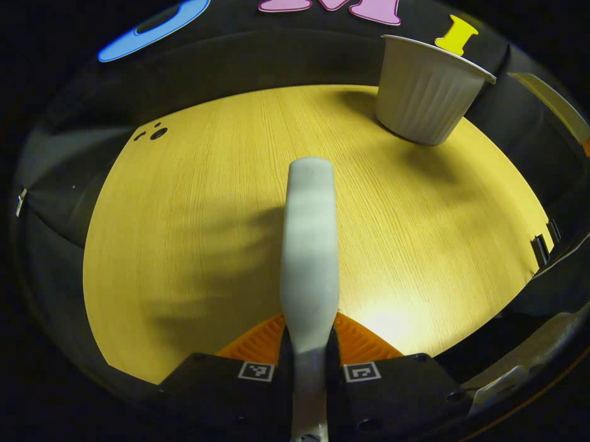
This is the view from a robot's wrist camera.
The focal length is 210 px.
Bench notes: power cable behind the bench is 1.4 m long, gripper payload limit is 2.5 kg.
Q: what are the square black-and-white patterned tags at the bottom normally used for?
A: They let a camera detect and track the position of the part they're attached to.
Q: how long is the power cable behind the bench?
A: The power cable behind the bench is 1.4 m long.
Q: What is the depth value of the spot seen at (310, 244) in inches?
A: 4.5 in.
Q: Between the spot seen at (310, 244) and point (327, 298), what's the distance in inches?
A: 1.4 in.
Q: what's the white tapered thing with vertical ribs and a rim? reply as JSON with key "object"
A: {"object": "cup"}
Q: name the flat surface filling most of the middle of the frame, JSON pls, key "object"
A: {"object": "tabletop"}
